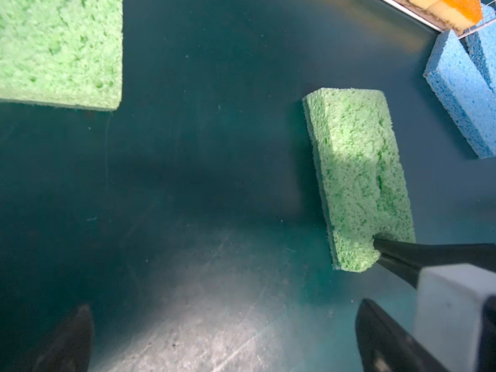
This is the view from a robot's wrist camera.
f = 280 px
Input: From the gripper's perspective, how far above or below its aim is the orange sponge at (456, 8) (inches)? Answer in a sentence.
Output: It's 3.0 inches up.
Input: How far are you from the green sponge at (360, 173)? Measure from the fingertips. (in inches) Tell me briefly.
Output: Around 5.5 inches to the green sponge at (360, 173).
Input: how to center the jaws on the blue sponge at (456, 82)? left or right, up or down, how much
(in inches) Answer in a sentence.
Output: I'd say 9.6 inches right and 0.5 inches up.
Input: sideways move needed to align with the orange sponge at (456, 8) (inches)? Answer in a sentence.
Output: That's 9.3 inches right.
Input: How far forward until the jaws are level with the orange sponge at (456, 8) (inches)? Tell me briefly.
Output: The orange sponge at (456, 8): 9.8 inches.
